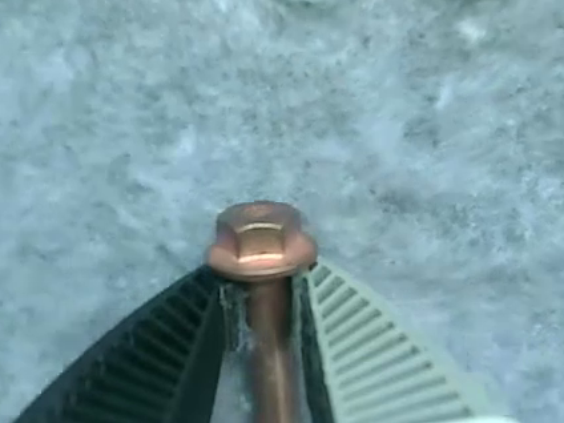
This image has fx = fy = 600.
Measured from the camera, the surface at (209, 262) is 11.3 centimetres away.
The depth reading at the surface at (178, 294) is 11.0 centimetres.
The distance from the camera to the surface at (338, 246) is 12.1 centimetres.
